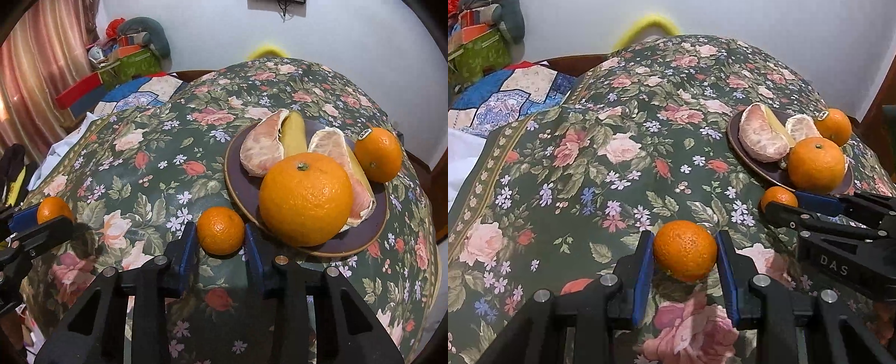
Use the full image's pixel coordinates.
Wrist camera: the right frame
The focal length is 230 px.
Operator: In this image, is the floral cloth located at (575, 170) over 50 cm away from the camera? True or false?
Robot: false
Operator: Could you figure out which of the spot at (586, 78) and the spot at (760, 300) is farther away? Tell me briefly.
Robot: I'd go with the spot at (586, 78).
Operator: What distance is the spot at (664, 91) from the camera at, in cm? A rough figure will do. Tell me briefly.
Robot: Somewhere near 33 cm.
